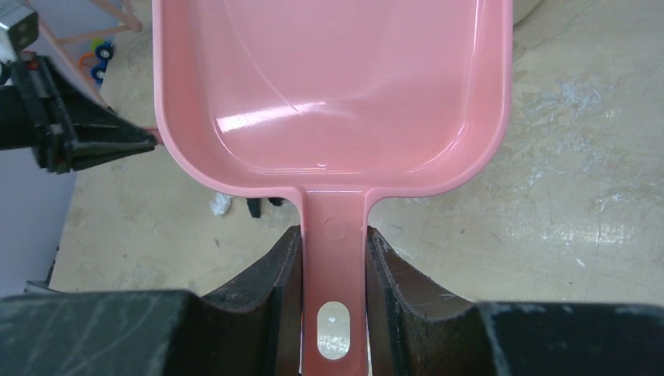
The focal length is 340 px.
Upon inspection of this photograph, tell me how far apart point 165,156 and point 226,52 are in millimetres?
533

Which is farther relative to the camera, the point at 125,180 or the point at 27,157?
the point at 27,157

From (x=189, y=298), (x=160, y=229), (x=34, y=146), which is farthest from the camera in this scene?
(x=160, y=229)

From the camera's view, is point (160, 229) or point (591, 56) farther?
point (160, 229)

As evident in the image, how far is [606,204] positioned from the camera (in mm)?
318

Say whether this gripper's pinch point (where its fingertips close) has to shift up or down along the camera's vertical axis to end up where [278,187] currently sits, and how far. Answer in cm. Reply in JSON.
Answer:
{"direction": "up", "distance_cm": 2.8}

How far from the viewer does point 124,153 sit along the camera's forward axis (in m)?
0.361

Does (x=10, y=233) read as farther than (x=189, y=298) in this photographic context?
Yes

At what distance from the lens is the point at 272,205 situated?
0.485m

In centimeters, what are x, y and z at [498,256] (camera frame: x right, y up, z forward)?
(16.5, -6.6, 34.9)

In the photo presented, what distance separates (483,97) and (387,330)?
0.109 m

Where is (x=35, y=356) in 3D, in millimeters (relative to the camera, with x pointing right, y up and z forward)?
(-27, -15, 31)

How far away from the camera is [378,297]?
0.291 ft

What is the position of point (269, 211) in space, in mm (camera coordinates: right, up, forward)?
(-98, -27, 486)

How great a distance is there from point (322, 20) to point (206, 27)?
0.165ft

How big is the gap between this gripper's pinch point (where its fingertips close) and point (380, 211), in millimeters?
271

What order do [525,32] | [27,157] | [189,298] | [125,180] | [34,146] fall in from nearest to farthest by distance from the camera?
[189,298] < [34,146] < [525,32] < [125,180] < [27,157]

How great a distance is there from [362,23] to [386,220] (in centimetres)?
28.7

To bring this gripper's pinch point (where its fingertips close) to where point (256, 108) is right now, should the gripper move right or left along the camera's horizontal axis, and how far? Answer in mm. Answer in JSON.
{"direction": "left", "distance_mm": 34}

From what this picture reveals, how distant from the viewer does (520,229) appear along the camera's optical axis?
1.134 ft

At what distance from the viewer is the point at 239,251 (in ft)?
1.625

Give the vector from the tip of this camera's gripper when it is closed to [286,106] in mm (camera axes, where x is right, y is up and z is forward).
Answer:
(-21, 64, 1)

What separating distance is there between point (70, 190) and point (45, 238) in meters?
0.112

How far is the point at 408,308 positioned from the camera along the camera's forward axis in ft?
0.213

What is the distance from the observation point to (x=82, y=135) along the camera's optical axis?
0.324 m

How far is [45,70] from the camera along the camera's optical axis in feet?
1.036

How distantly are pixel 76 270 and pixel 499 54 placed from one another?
2.653 ft
